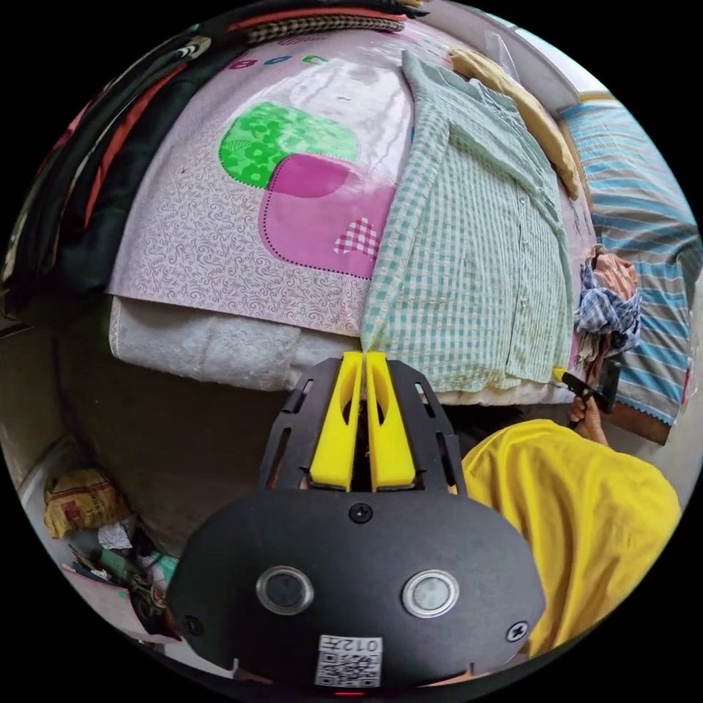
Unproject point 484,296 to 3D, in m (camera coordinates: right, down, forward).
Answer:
(0.175, -0.082, 0.239)

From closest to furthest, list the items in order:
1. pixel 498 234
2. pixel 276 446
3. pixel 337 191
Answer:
pixel 276 446
pixel 337 191
pixel 498 234

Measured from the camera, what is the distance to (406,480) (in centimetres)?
6.0

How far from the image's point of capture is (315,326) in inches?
6.65

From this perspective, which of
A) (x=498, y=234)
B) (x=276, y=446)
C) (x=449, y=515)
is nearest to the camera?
(x=449, y=515)

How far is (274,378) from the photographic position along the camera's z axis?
6.82 inches

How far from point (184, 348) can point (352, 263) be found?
0.541 feet

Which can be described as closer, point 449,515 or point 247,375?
point 449,515

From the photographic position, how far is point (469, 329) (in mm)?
239

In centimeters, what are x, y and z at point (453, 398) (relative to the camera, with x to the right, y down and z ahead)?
(14.1, 5.7, 27.2)

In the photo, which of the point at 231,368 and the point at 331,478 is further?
the point at 231,368

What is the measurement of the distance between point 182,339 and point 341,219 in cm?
17.6

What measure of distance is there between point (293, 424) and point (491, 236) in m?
0.339

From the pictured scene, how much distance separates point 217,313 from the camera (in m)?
0.146

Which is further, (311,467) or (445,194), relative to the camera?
(445,194)

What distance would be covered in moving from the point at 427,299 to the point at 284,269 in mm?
148

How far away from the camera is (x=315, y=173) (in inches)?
5.82

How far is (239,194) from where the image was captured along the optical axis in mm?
129

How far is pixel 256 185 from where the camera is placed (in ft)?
0.439

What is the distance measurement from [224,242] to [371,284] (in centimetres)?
13.2

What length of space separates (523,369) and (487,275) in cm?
20.8

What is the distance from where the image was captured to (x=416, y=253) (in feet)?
0.647

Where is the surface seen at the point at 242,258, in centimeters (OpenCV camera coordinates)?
(-9.3, -8.2, 14.4)
